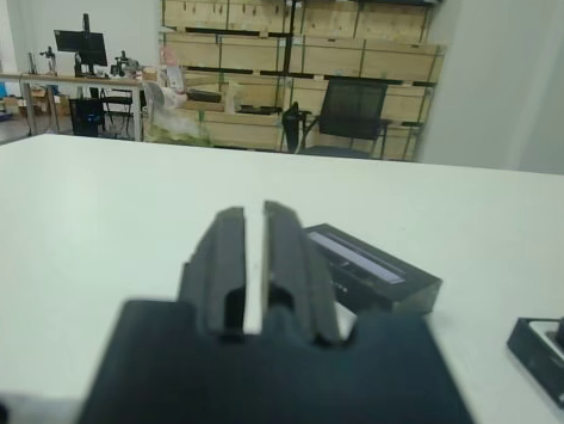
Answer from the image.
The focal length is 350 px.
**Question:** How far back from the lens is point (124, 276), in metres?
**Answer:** In camera coordinates, point (124, 276) has a depth of 0.237 m.

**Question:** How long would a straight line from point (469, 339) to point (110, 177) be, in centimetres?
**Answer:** As the crow flies, point (469, 339) to point (110, 177) is 44.5 cm.

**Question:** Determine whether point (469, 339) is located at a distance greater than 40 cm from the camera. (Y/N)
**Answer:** N

